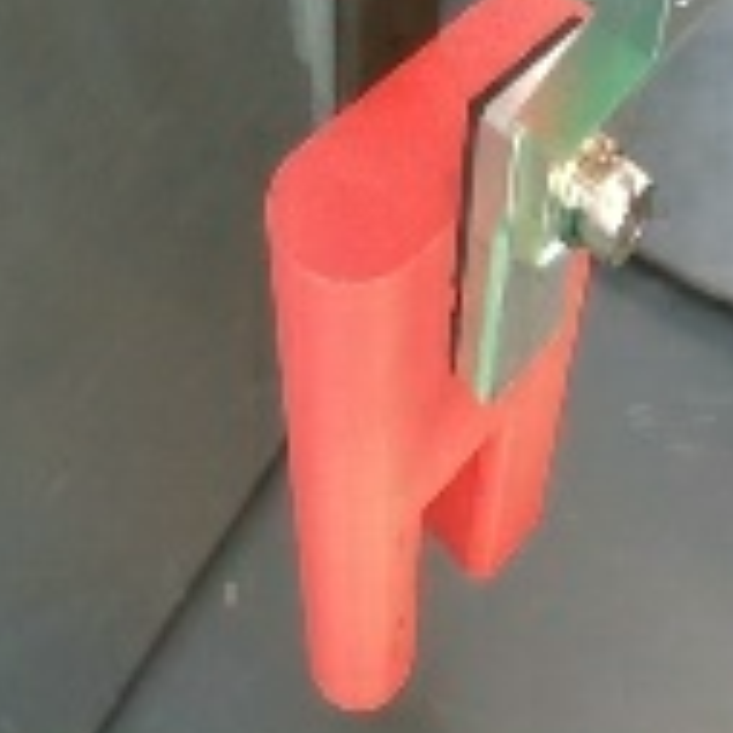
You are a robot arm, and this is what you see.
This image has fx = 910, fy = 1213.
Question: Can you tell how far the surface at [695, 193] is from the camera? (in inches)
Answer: ~14.6 in

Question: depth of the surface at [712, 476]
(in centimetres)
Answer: ~33.6 cm

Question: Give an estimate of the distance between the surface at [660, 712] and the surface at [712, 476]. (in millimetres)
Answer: ~78 mm

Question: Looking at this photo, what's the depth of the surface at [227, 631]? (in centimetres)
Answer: ~30.4 cm

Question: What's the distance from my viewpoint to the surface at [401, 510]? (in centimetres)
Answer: ~16.2 cm

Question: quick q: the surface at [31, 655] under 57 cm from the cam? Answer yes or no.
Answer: yes

